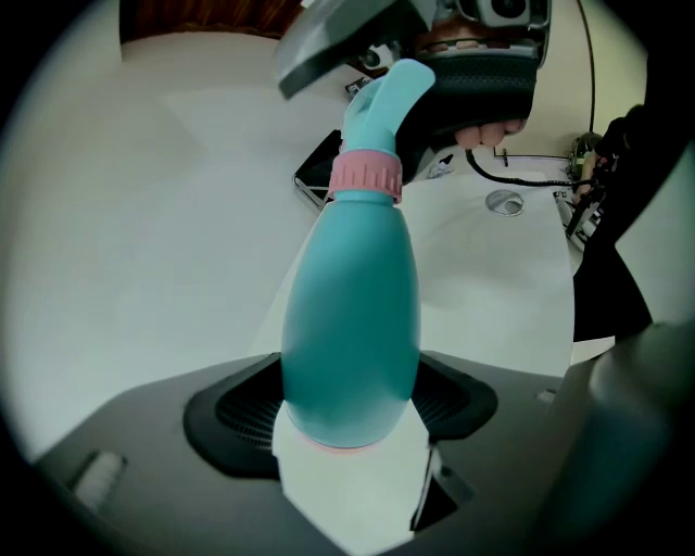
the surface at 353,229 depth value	5.8 centimeters.
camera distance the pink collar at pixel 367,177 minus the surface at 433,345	-12.6 centimeters.
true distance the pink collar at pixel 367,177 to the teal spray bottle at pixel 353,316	5.3 centimeters.
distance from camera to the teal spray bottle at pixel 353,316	5.8 centimeters.
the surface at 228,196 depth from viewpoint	80.9 centimeters.
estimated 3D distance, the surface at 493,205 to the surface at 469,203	4.2 centimeters.
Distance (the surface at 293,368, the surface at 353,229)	6.1 centimeters.
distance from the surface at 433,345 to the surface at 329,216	20.2 centimeters.
